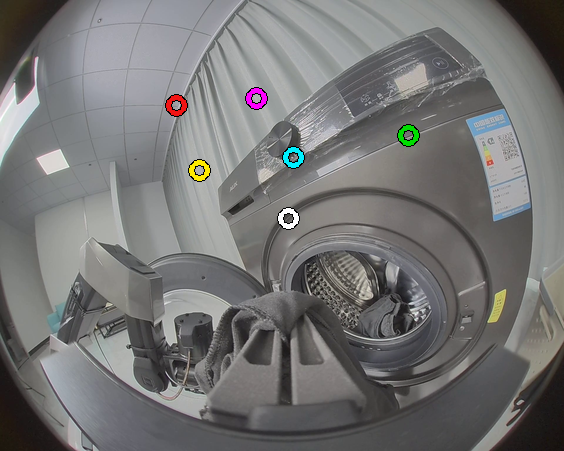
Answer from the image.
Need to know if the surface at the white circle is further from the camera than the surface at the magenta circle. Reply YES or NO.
NO
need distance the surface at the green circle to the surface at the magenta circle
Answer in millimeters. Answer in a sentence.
The direct distance between the surface at the green circle and the surface at the magenta circle works out to 1099 mm.
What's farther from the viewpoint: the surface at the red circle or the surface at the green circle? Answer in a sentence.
Depth comparison of the surface at the red circle and the surface at the green circle: the farther is the surface at the red circle.
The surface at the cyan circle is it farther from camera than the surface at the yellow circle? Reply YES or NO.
NO
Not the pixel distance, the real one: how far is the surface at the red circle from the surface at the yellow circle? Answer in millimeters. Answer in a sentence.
The distance of the surface at the red circle from the surface at the yellow circle is about 1437 mm.
